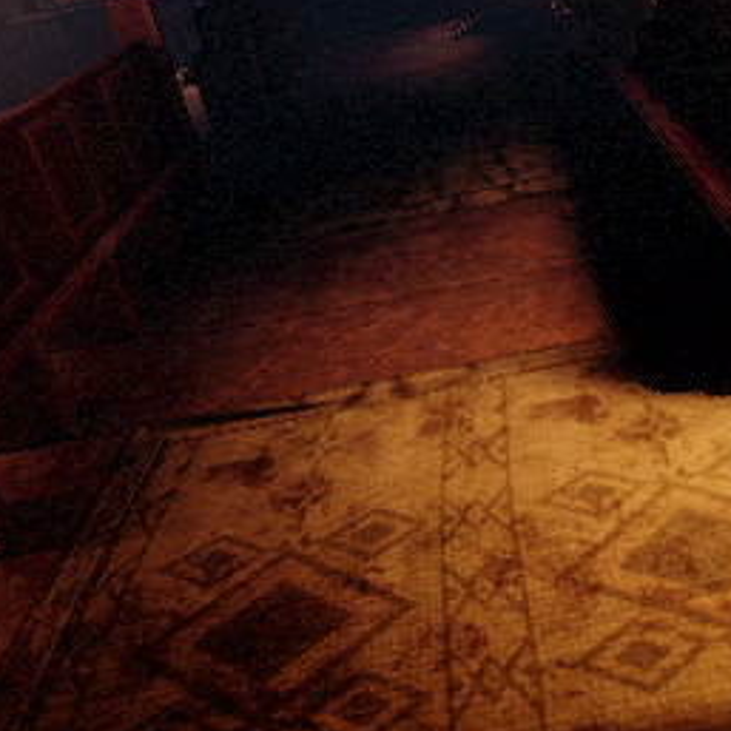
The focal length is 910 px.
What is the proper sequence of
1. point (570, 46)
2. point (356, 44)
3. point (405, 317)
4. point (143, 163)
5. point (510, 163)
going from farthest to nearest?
point (356, 44), point (570, 46), point (510, 163), point (143, 163), point (405, 317)

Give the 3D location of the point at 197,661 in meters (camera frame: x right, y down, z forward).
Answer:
(-0.40, 0.74, 2.49)

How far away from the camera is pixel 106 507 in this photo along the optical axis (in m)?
3.25

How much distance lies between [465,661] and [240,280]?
2.95m

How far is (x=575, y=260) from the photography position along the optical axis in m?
4.04

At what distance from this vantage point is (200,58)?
23.8 feet

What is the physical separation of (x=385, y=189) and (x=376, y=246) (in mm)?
801

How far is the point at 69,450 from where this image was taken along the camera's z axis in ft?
12.1

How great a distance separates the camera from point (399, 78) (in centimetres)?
824

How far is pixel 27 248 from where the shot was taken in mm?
3672

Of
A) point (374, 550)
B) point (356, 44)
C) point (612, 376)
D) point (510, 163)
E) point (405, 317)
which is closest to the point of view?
point (374, 550)

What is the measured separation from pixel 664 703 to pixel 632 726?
0.09 metres

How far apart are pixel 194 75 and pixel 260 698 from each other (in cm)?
595

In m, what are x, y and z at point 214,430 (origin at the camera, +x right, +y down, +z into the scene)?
(-0.51, 0.23, 3.49)

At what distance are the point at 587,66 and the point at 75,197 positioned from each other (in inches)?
178

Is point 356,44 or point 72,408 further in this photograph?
point 356,44

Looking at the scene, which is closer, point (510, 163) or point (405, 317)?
point (405, 317)

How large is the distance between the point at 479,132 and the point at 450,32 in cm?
425

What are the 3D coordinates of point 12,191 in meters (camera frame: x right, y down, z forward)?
(-1.27, -0.66, 3.64)

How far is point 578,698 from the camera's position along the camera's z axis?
2.02 m

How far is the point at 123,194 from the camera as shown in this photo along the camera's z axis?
4588mm

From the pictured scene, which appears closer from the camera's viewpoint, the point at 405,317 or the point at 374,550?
the point at 374,550

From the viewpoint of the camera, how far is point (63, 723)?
96.3 inches
